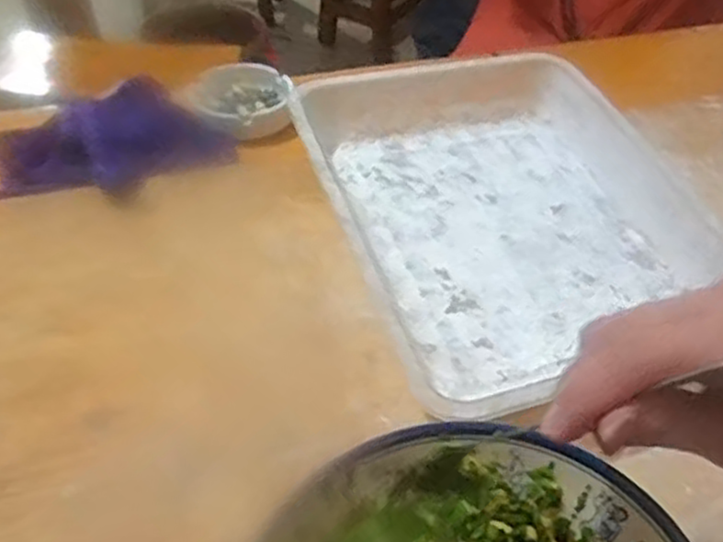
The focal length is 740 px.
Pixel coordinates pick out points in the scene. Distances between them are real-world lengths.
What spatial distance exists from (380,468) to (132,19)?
220.3cm

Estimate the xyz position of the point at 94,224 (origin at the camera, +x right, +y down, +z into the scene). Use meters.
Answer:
(-0.183, -0.032, 0.546)

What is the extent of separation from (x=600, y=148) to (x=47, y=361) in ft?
1.386

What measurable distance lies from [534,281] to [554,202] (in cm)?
9.0

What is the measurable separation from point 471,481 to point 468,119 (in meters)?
0.368

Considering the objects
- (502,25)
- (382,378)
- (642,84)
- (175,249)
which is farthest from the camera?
(502,25)

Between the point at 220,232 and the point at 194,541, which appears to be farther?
the point at 220,232

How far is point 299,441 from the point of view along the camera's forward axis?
0.417 m

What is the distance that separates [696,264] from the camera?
18.53 inches

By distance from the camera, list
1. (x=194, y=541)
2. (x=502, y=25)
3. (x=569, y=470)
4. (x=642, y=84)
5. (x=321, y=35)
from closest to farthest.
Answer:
(x=569, y=470)
(x=194, y=541)
(x=642, y=84)
(x=502, y=25)
(x=321, y=35)

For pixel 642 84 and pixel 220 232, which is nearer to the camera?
pixel 220 232

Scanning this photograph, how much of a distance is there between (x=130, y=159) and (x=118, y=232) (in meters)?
0.080

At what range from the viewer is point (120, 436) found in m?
0.428

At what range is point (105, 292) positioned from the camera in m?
0.503

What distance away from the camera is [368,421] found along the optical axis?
0.420 m

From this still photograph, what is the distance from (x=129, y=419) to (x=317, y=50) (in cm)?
240.3

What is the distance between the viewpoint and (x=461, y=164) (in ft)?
1.893

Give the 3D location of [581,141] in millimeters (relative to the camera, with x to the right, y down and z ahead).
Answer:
(182, -107, 592)

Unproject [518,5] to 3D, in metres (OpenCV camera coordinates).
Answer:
(0.260, -0.434, 1.196)

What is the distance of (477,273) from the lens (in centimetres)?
49.4

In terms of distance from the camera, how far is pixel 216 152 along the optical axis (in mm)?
610

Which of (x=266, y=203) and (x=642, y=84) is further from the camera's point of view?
(x=642, y=84)

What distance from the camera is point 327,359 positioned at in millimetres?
453
